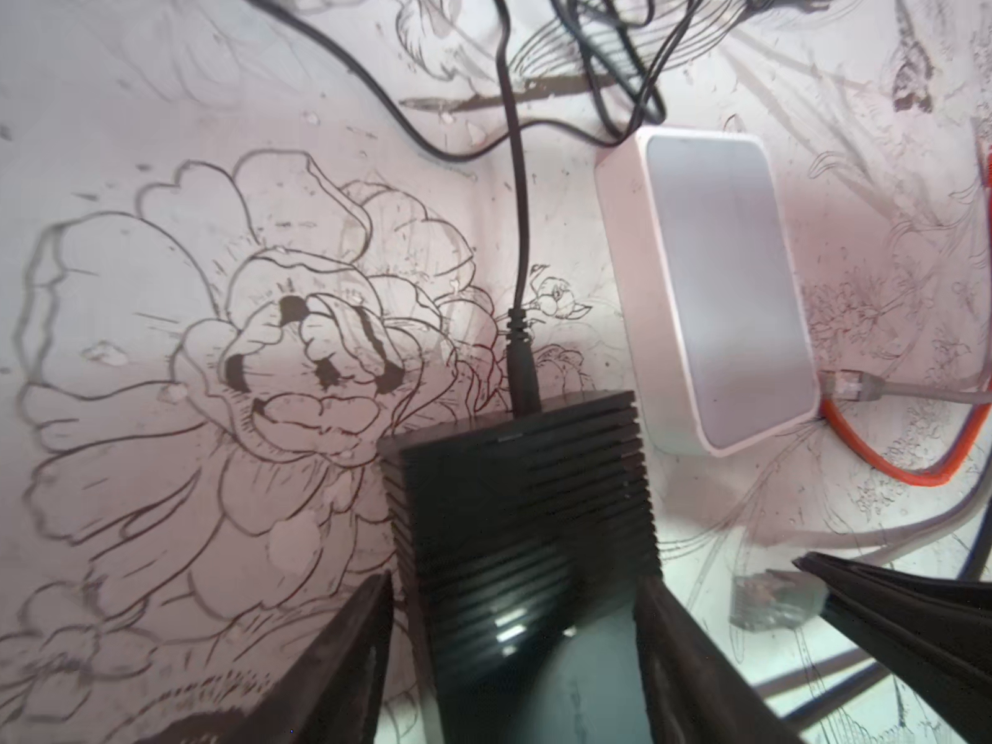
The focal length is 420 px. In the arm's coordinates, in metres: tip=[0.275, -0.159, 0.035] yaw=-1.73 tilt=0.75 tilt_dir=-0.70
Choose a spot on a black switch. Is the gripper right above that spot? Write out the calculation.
Black switch: at (522, 503)
Spot straight below the gripper: (509, 605)
Offset right in the image ≈ 0.000 m
Offset up in the image ≈ 0.021 m
Image right, in the arm's axes = (cos(yaw), sin(yaw)) = (cos(-1.73), sin(-1.73)) = (-0.159, -0.987)
Image up, in the arm's axes = (-sin(yaw), cos(yaw)) = (0.987, -0.159)
Move = offset right * image right + offset up * image up = 0.000 * (-0.159, -0.987) + 0.021 * (0.987, -0.159) = (0.021, -0.003) m
New position = tip + move = (0.275, -0.159) + (0.021, -0.003) = (0.296, -0.162) m
Length of the move = sqrt(0.021^2 + (-0.003)^2) = 0.021 m
Lined up (within 0.02 m)? 0.021 >= 0.02, so no
